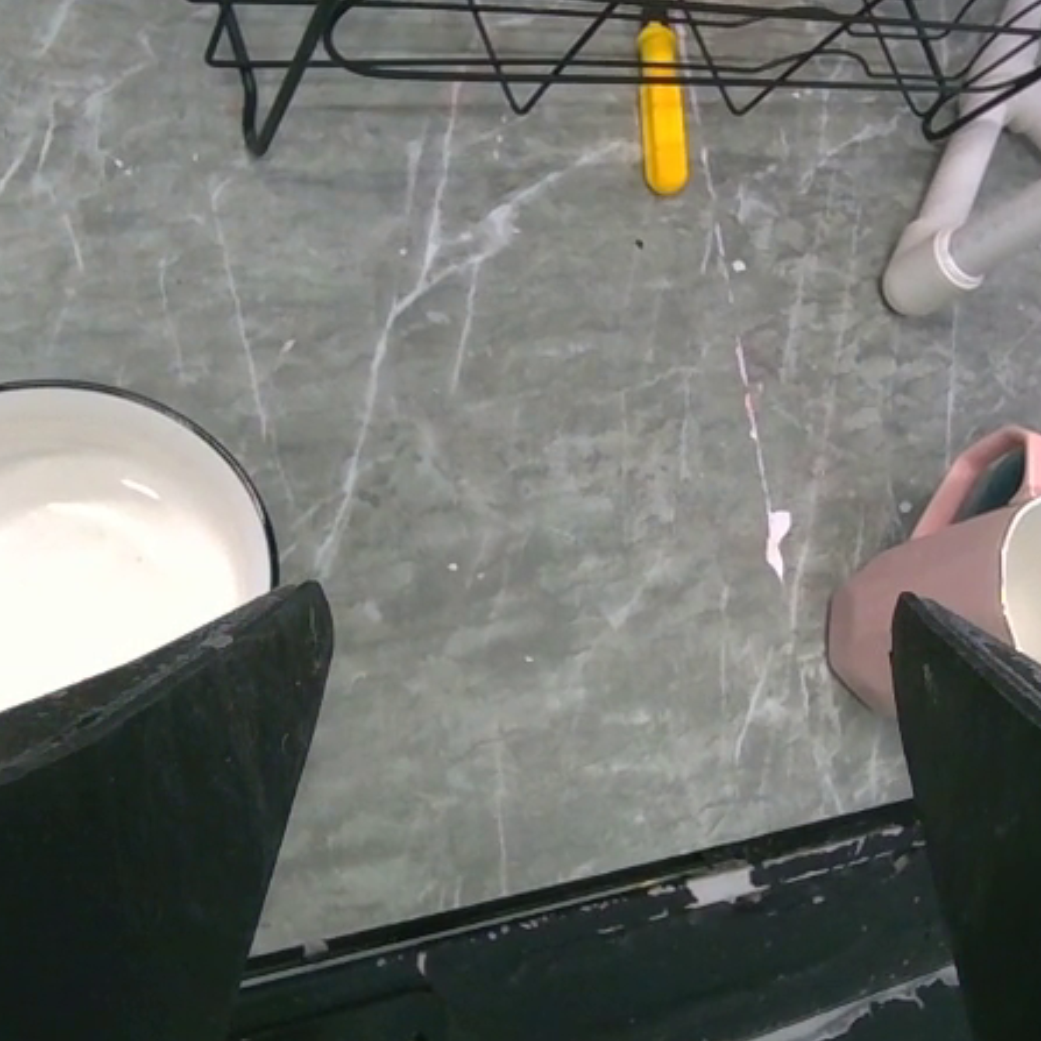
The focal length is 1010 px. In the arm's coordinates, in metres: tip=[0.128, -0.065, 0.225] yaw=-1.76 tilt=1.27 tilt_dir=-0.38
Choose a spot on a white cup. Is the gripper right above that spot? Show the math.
White cup: pixel (45, 534)
Going straight down, the gripper lands at: (284, 733)
Error right in the image ≈ -0.078 m
Error up in the image ≈ 0.051 m
Image right, in the arm's axes = (cos(yaw), sin(yaw)) = (cos(-1.76), sin(-1.76)) = (-0.188, -0.982)
Image up, in the arm's axes = (-sin(yaw), cos(yaw)) = (0.982, -0.188)
Move = error right × image right + error up × image up = -0.078 × (-0.188, -0.982) + 0.051 × (0.982, -0.188) = (0.065, 0.067) m
New position = tip + move = (0.128, -0.065) + (0.065, 0.067) = (0.193, 0.002) m
Distance to move = √(0.065² + 0.067²) = 0.093 m
Lined up (within 0.02 m)? 0.093 ≥ 0.02, so no
